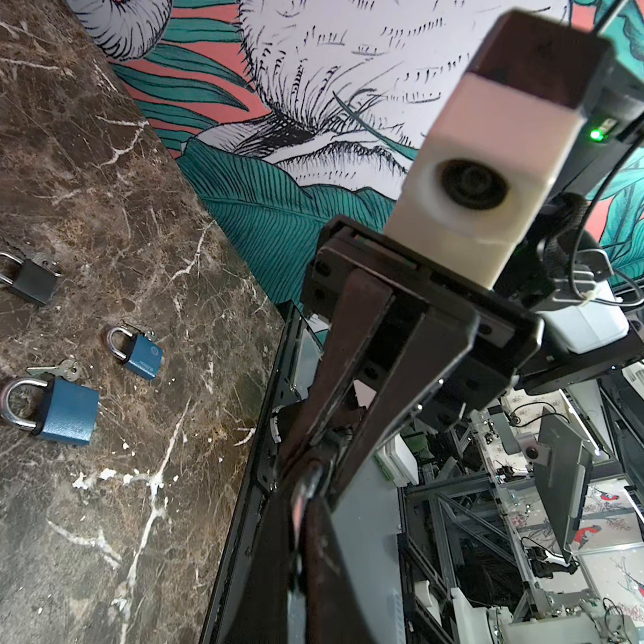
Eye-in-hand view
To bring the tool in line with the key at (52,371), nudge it left.
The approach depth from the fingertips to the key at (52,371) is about 19.7 centimeters.
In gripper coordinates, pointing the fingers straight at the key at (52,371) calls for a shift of 20.5 centimeters to the left and 9.5 centimeters down.
